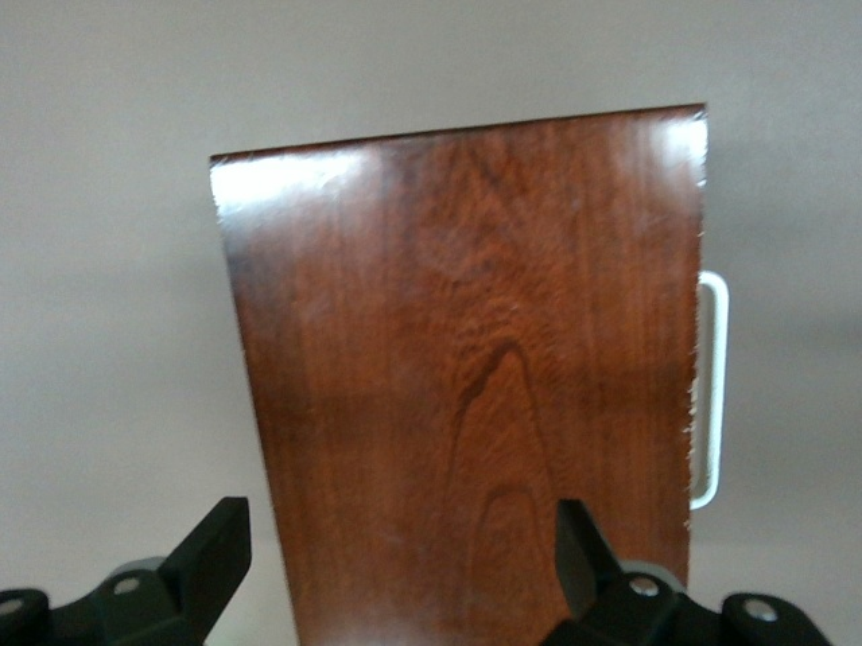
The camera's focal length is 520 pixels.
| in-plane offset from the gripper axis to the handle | right by 186 millimeters, up by 75 millimeters |
